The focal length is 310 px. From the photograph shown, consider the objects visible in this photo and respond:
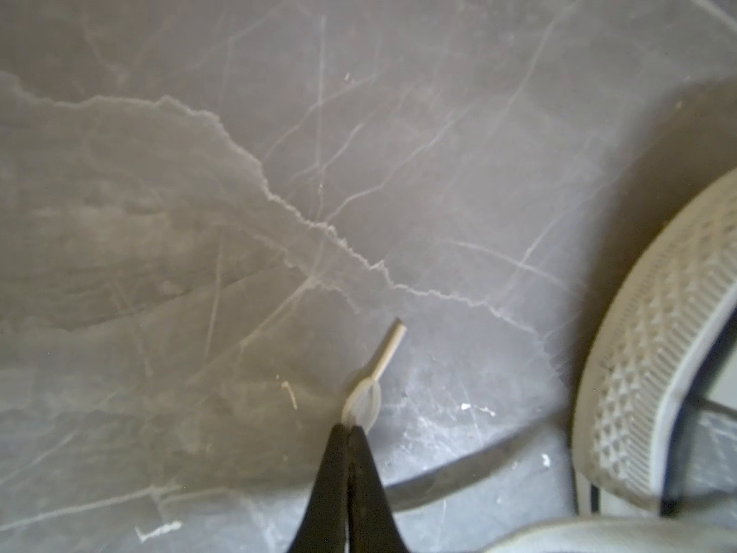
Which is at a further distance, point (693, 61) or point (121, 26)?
point (693, 61)

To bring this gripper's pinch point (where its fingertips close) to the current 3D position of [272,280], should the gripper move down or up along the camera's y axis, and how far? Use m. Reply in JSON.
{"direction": "up", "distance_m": 0.047}

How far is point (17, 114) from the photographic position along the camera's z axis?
0.07 metres

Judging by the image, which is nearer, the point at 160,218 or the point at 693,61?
the point at 160,218

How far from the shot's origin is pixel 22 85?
71mm

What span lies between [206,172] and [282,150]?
2.2 cm

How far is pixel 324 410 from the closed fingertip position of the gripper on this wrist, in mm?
10

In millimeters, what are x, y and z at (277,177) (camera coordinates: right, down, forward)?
(-26, -27, 86)

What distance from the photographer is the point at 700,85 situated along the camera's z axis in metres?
0.11

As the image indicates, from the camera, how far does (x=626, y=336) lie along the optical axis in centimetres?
9.5

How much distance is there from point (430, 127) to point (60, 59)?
0.10 metres

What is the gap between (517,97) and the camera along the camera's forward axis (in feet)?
0.31

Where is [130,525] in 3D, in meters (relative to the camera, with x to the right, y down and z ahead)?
(-0.073, 0.071, 0.090)

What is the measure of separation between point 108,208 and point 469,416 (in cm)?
12.3

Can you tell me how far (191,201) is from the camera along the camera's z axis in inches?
3.24

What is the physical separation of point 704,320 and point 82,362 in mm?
162

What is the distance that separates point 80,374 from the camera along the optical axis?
82 mm

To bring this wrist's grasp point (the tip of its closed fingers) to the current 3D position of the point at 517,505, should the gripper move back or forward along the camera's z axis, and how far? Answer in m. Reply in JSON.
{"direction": "forward", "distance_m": 0.017}

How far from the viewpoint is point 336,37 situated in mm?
84

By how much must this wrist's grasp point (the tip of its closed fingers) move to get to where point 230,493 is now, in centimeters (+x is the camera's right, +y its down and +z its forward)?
(-3.5, 1.5, -0.1)

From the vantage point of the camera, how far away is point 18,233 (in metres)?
0.07

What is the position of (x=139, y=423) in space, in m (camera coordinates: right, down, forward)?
(-0.068, 0.041, 0.087)

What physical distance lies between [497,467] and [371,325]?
0.211 ft

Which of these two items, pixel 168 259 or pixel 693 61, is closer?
pixel 168 259

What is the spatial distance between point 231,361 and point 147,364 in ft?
0.08
